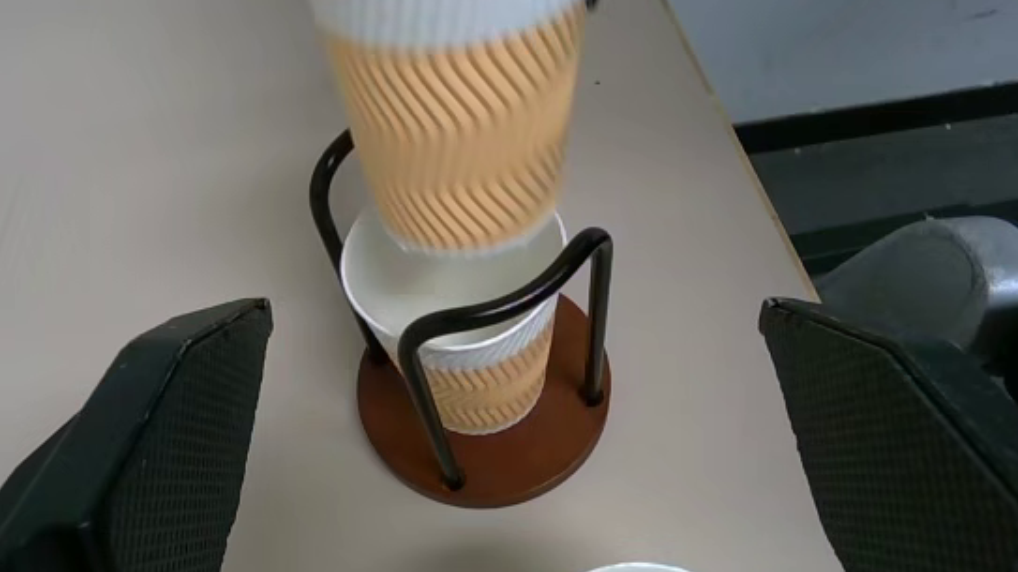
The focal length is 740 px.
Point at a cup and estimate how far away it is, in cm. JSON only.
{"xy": [449, 15], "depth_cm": 14.6}
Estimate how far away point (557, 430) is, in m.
0.290
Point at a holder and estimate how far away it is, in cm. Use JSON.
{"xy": [512, 466], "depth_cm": 28.4}
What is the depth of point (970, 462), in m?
0.063
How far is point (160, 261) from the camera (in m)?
0.377
